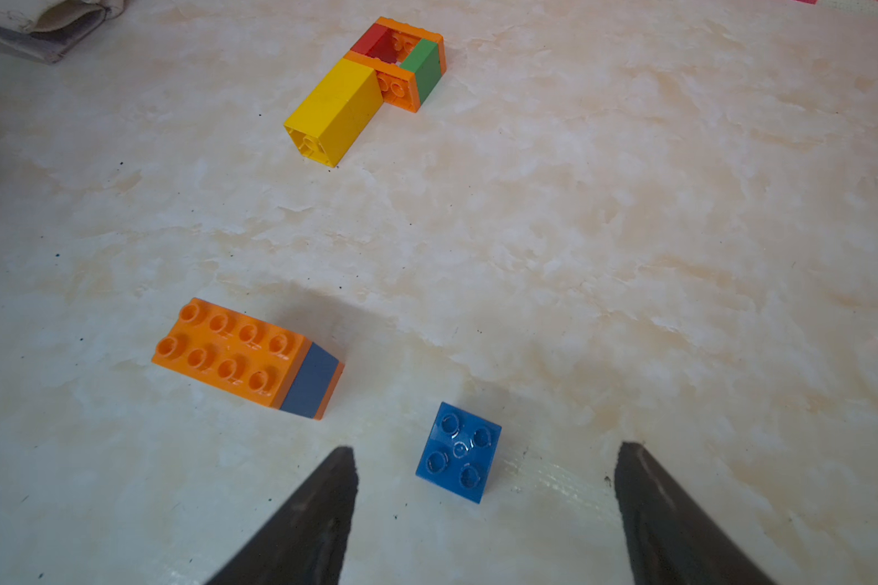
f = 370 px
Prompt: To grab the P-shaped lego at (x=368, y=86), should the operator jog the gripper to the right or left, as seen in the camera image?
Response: Left

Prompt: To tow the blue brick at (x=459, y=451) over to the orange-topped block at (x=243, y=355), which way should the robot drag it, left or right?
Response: Left

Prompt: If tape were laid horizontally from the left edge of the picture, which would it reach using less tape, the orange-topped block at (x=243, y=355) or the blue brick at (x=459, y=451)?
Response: The orange-topped block

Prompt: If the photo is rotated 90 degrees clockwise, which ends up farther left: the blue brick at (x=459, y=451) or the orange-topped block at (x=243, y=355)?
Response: The blue brick

